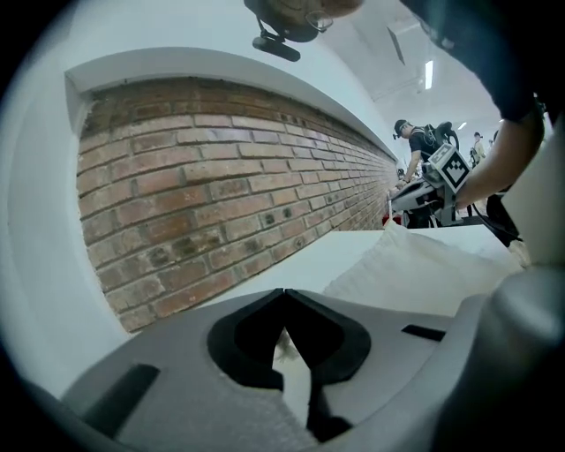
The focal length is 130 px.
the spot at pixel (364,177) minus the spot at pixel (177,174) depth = 768 millimetres
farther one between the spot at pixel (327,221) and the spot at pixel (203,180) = the spot at pixel (327,221)
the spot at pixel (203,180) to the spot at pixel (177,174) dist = 72 millimetres
